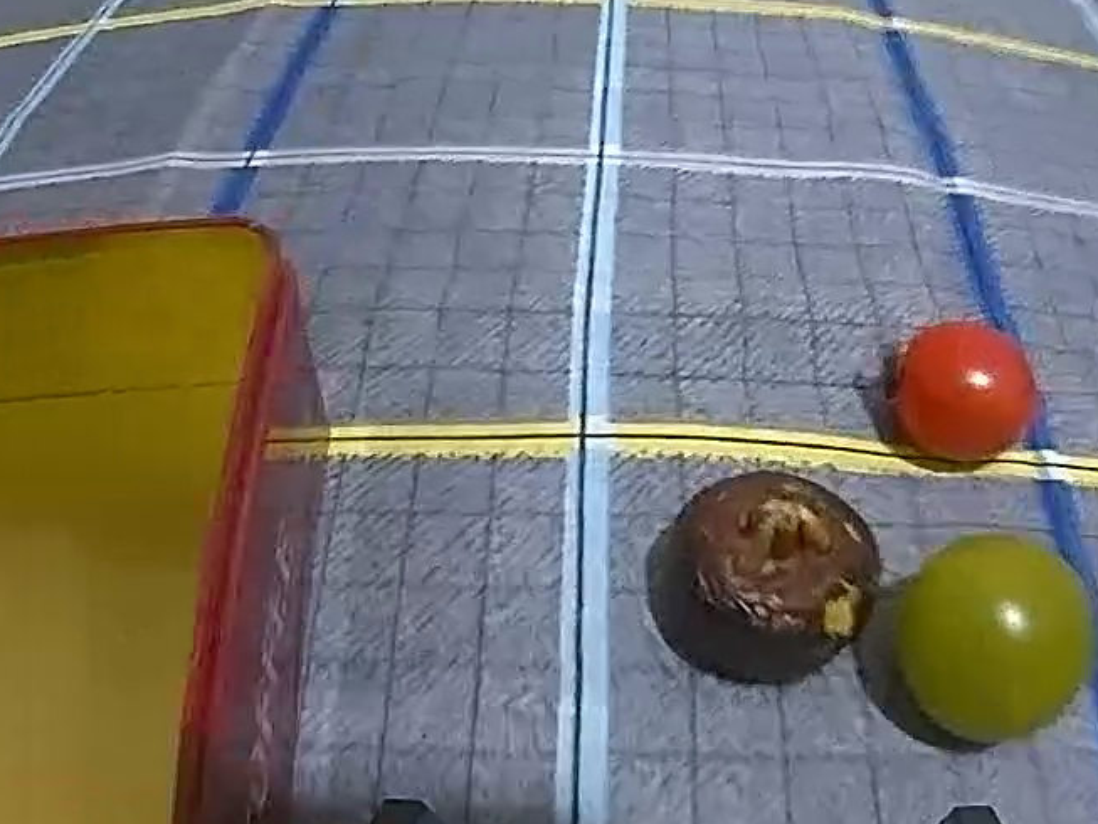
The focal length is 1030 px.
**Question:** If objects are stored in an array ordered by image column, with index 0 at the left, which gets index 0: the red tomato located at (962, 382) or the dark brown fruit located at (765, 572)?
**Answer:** the dark brown fruit

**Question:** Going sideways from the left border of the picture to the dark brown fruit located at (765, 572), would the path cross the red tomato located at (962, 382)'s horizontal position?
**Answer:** no

